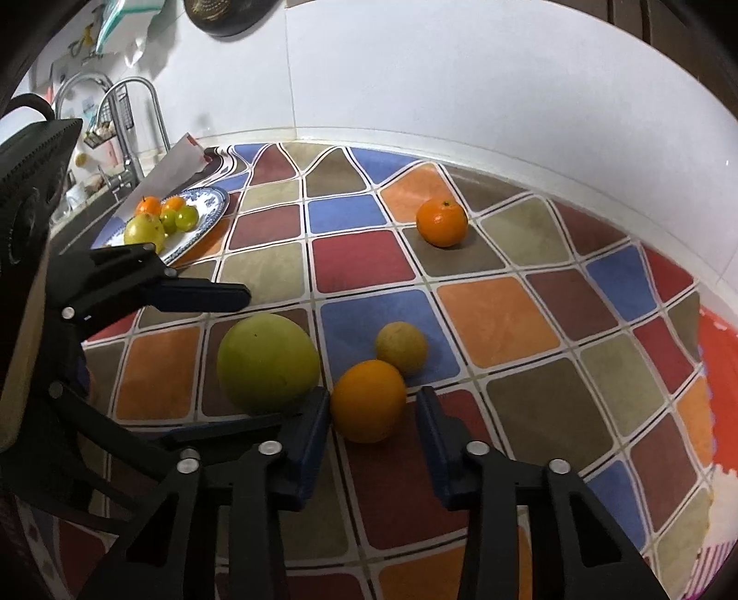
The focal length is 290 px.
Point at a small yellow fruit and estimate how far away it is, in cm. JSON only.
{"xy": [401, 347], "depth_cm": 13.4}
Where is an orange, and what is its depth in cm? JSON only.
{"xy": [367, 400], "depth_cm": 10.6}
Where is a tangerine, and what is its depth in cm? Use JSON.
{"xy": [442, 222], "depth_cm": 20.2}
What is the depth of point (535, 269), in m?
0.204
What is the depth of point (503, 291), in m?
0.188
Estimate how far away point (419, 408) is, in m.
0.107
